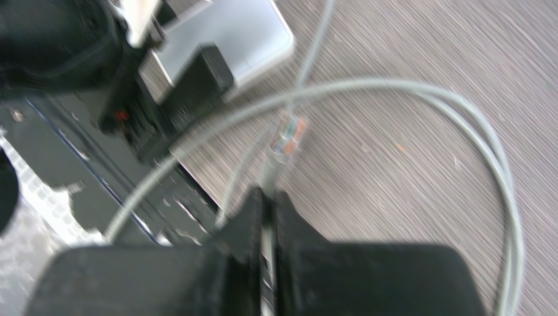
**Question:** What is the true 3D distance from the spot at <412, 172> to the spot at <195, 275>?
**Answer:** About 24.1 cm.

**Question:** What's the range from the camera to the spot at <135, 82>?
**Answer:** About 15.9 cm.

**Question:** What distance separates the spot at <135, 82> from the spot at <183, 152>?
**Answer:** About 9.6 cm.

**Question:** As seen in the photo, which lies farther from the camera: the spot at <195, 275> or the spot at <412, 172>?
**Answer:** The spot at <412, 172>.

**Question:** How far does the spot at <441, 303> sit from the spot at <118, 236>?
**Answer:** About 27.7 cm.

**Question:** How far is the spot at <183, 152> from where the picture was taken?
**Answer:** About 24.8 cm.

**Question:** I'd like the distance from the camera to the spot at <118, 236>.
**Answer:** About 25.2 cm.

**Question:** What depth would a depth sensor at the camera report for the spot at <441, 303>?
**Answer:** About 3.0 cm.

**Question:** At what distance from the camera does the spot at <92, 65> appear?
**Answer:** About 13.2 cm.

